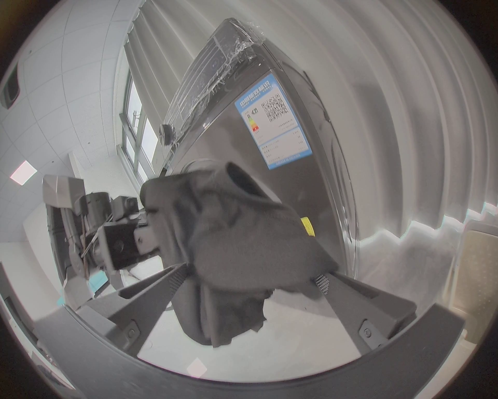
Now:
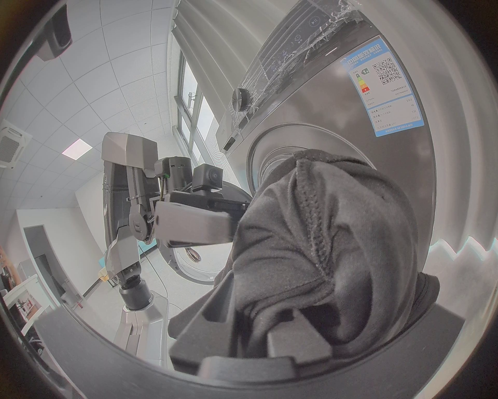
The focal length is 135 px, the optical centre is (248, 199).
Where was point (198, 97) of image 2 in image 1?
[142, 116]
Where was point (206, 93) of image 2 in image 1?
[149, 115]
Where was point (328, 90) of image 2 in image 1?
[227, 131]
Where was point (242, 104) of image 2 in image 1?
[166, 139]
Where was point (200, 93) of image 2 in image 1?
[144, 113]
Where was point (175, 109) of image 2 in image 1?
[120, 127]
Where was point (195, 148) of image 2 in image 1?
[141, 169]
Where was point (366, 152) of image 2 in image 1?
[264, 182]
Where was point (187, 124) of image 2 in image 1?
[131, 143]
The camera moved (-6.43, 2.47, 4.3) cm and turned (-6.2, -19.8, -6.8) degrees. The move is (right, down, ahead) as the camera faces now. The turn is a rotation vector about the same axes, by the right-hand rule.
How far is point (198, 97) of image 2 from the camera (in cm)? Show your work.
Same point in image 1: (142, 116)
Lens distortion: too large to triangulate
Estimated depth ≈ 173.0 cm
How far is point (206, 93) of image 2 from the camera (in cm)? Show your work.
Same point in image 1: (149, 115)
Lens distortion: too large to triangulate
Estimated depth ≈ 106.7 cm
